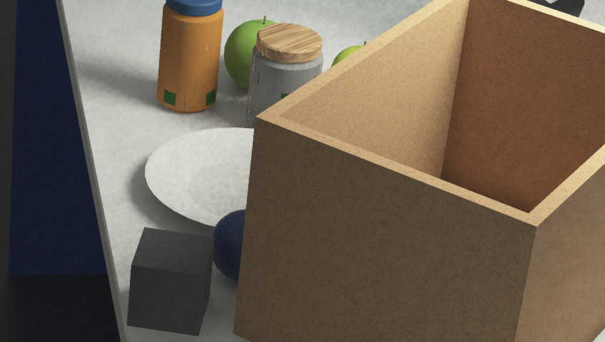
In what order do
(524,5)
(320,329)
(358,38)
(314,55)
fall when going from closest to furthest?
(320,329) < (524,5) < (314,55) < (358,38)

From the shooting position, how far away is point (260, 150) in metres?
1.56

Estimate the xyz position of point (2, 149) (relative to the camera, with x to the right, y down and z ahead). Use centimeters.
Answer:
(-54.0, -3.9, 336.4)

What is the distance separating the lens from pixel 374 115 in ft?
5.66

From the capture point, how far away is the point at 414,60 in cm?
176.3

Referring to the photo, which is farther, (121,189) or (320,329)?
(121,189)

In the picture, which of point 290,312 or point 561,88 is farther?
point 561,88

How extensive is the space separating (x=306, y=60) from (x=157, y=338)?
412 mm

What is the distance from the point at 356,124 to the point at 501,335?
11.28 inches

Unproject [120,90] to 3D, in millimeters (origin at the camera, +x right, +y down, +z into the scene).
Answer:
(-198, -87, 2031)

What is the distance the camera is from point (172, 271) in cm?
161.8

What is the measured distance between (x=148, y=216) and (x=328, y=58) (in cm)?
42.0

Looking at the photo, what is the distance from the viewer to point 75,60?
2.08 meters

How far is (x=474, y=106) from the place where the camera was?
1.87 meters

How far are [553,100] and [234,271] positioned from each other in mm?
367

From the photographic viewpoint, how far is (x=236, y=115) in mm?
2011

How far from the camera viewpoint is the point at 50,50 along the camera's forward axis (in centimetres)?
282.4
